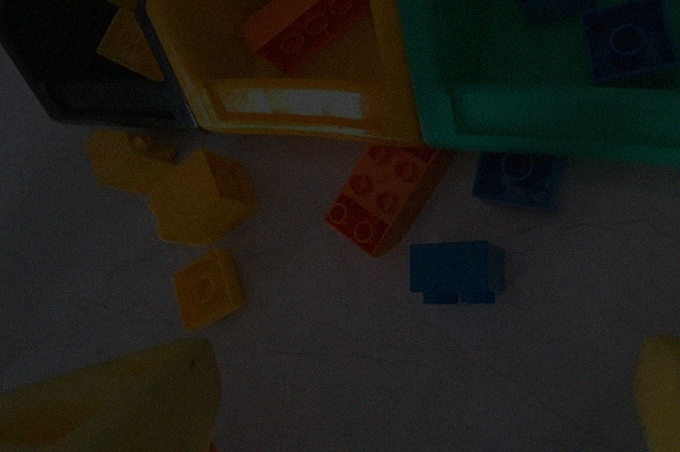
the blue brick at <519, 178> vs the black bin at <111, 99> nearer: blue brick
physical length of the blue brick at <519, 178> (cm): 3
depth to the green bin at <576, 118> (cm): 20
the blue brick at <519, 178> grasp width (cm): 2
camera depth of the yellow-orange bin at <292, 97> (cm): 24
